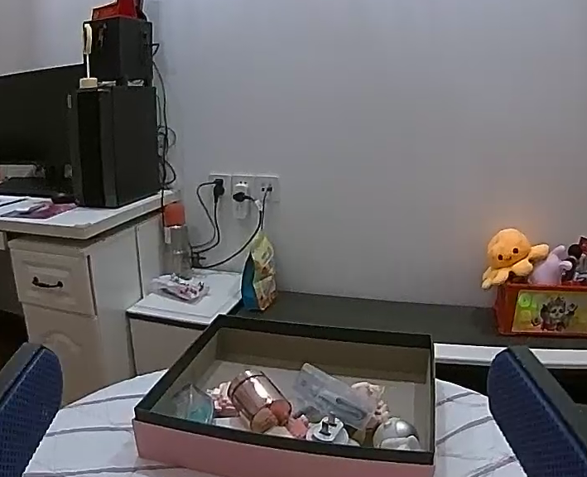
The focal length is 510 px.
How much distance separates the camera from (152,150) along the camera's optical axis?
1.580m

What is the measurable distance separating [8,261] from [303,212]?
4.654 ft

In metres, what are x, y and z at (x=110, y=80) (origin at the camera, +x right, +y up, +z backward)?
(-0.537, 0.460, -1.384)

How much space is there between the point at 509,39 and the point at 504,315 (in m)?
0.796

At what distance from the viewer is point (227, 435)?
1.378 ft

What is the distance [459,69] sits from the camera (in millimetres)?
1388

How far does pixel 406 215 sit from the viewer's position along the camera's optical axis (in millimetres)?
1536

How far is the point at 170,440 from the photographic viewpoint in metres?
0.435

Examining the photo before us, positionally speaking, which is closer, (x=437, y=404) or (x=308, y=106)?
(x=437, y=404)

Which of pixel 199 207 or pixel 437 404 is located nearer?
pixel 437 404

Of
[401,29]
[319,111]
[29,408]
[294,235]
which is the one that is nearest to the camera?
[29,408]

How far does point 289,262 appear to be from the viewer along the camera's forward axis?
5.487 feet

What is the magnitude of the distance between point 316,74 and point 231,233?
1.921 feet

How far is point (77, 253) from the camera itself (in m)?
1.247

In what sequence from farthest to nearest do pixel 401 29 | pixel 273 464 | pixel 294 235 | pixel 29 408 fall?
pixel 294 235 → pixel 401 29 → pixel 273 464 → pixel 29 408

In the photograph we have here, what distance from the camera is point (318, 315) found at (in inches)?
59.49

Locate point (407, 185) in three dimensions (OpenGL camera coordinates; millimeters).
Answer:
(345, 158, -1512)

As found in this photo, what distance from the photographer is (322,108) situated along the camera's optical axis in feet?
4.986

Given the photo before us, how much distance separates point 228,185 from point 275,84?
1.187ft

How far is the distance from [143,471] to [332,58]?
131.9 cm

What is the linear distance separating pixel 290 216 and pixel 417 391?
3.636ft

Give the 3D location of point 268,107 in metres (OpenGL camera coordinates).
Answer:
(-0.076, 0.409, -1.560)

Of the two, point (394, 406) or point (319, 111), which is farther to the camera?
point (319, 111)
